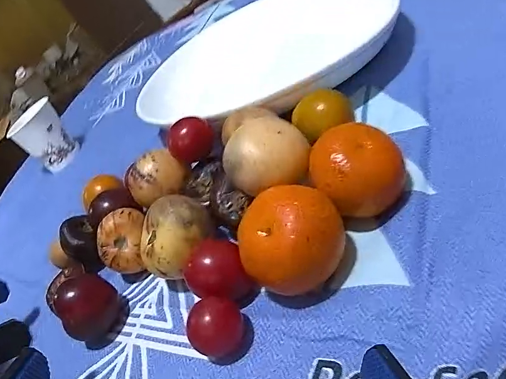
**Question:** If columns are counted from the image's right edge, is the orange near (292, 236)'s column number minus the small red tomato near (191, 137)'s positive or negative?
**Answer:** negative

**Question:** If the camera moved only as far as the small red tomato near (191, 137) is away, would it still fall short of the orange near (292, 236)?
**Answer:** no

